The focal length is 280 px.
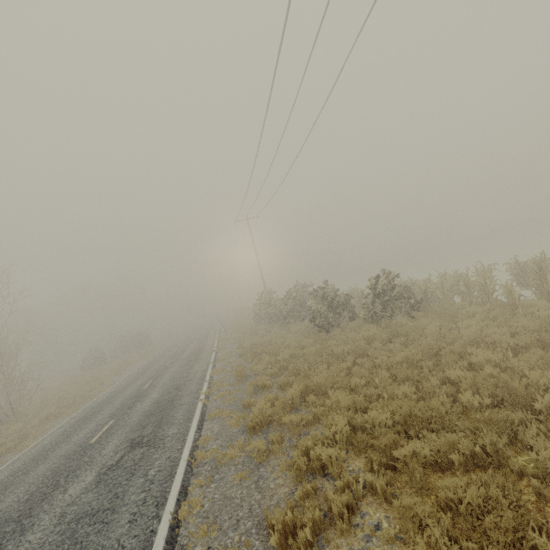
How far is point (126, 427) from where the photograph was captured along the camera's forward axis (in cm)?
975

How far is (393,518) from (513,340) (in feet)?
20.5

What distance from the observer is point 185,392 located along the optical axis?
12188mm

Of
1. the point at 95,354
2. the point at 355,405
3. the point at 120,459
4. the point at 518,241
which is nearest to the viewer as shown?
the point at 355,405

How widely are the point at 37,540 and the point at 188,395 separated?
652cm

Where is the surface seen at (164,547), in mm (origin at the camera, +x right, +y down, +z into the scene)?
(-1713, 4232, 4266)

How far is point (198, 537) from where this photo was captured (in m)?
4.36

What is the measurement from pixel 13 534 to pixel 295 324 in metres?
17.1

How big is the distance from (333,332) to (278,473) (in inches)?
395

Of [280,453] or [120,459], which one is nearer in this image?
[280,453]

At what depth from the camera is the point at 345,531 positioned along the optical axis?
147 inches

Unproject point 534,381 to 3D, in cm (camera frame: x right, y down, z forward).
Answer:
(498, 203, 527)

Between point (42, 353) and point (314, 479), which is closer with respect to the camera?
point (314, 479)

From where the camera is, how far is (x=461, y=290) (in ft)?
46.9

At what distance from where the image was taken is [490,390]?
537 cm

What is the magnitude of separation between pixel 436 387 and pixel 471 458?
241cm

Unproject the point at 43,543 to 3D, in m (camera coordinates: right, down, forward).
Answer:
(-4.21, 4.88, 5.00)

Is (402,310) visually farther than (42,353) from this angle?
No

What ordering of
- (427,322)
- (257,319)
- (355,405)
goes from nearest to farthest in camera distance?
(355,405), (427,322), (257,319)
